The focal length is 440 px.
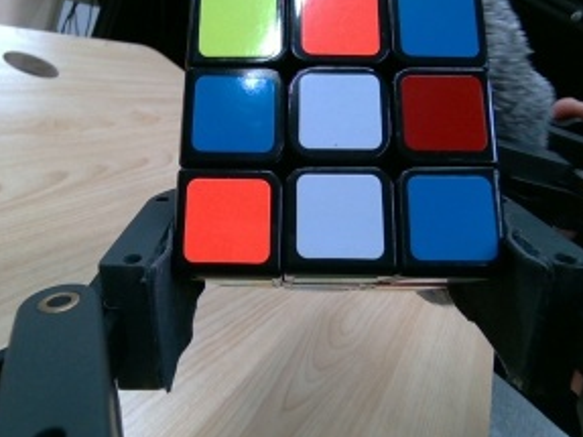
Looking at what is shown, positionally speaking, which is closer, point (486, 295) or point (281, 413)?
point (486, 295)

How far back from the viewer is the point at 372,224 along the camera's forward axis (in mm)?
82

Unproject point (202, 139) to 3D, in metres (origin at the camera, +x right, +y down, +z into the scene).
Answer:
(-0.018, -0.016, 0.086)

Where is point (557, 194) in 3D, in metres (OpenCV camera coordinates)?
(0.092, -0.008, 0.154)

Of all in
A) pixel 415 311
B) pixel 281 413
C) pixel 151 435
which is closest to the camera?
pixel 151 435

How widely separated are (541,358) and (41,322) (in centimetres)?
8.1

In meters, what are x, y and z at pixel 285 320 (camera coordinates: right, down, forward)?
(-0.005, 0.072, 0.314)

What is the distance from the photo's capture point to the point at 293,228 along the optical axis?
0.083m

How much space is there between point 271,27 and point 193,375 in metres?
0.198

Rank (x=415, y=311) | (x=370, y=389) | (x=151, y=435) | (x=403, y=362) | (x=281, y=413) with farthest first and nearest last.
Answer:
(x=415, y=311) → (x=403, y=362) → (x=370, y=389) → (x=281, y=413) → (x=151, y=435)

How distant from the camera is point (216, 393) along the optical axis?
23.5 cm

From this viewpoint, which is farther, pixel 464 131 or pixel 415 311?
pixel 415 311

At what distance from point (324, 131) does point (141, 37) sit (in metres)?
1.615

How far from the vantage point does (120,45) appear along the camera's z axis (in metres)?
0.597

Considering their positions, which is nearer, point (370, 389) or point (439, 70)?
point (439, 70)

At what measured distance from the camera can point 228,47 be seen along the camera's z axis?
0.089 m

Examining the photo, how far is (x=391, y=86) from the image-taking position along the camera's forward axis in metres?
0.089

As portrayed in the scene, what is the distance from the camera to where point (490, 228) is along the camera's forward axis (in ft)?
0.270

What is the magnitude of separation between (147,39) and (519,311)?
64.77 inches

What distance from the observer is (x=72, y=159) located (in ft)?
1.092

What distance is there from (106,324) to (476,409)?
352mm

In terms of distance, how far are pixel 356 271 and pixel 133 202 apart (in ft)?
0.928

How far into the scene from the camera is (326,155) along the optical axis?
85 millimetres
